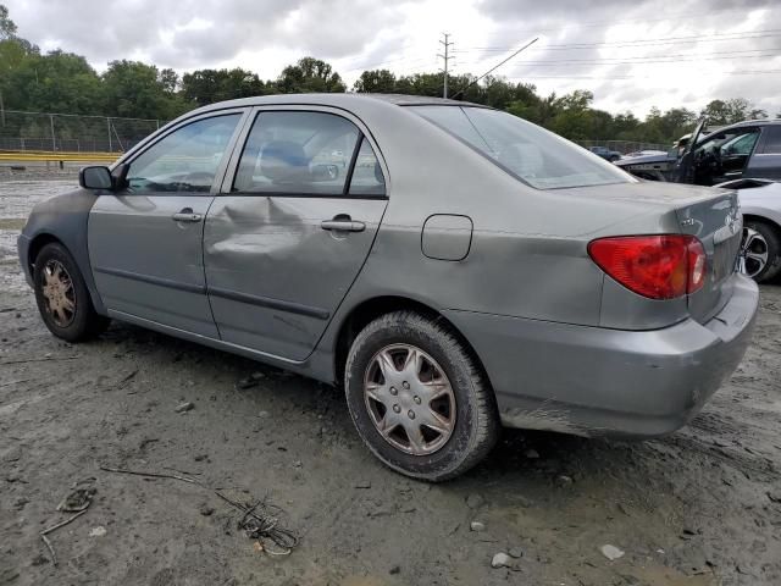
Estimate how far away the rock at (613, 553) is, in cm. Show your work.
Endpoints: (601, 545), (620, 558)
True size: about 7.8 cm
Size in the image = sqrt((620 - 601)^2 + (558 - 545)^2) = 23 px
Focal length: about 640 px
Distance from the camera = focal length * true size / size in the image = 640 * 7.8 / 23 = 217.0 cm
